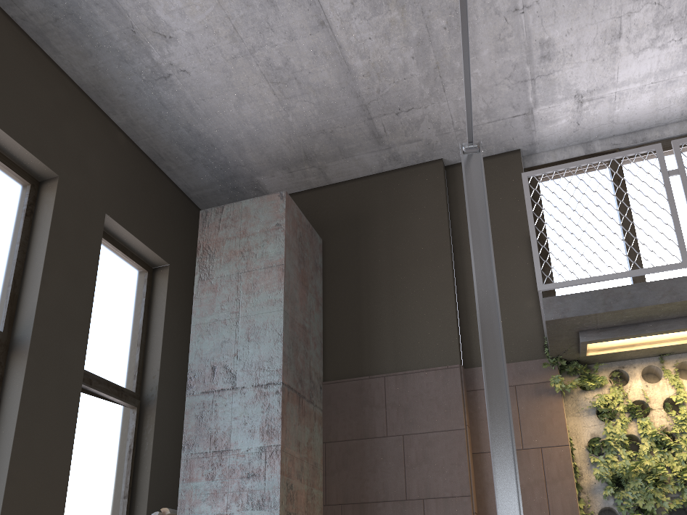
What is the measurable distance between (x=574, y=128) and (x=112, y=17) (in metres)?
3.72

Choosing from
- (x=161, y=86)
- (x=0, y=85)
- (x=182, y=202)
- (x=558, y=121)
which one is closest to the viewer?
(x=0, y=85)

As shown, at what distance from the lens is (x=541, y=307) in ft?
14.6

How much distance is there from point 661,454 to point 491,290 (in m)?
3.41

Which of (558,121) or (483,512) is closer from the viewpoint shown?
(483,512)

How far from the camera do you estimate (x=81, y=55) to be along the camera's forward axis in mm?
4877

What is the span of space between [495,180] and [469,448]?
243 cm

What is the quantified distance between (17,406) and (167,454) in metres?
1.59

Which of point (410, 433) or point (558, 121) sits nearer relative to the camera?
point (410, 433)

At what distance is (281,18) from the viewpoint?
4.64 metres

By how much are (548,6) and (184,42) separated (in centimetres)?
251

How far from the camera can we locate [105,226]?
5.24 metres

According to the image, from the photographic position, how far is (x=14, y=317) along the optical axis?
418 cm

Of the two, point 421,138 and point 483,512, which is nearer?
point 483,512

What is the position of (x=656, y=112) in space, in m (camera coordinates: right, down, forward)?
(2.57, -1.17, 5.50)

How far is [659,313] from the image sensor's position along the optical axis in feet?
13.3

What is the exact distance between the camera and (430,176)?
19.3 feet

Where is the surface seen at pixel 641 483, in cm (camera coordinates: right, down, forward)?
(209, 157, 428)

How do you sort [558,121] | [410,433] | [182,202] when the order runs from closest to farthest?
[410,433], [558,121], [182,202]

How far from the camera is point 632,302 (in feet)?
13.1

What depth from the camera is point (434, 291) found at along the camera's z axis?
5.33 meters

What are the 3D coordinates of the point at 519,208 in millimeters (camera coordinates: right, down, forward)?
(1505, -407, 5571)

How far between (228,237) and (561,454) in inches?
122
